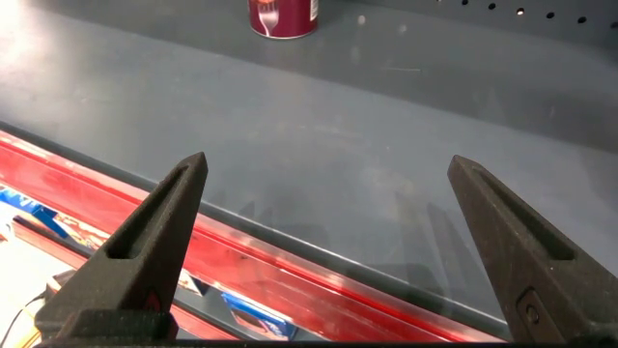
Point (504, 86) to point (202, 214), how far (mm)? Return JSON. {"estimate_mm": 236}
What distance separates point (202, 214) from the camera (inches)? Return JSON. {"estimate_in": 6.8}
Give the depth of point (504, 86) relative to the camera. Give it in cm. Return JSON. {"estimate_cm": 24.0}
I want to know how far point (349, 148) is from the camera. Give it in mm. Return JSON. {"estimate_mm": 201}
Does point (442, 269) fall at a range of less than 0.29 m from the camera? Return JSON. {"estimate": true}
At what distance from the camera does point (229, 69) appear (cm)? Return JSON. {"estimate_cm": 25.6}
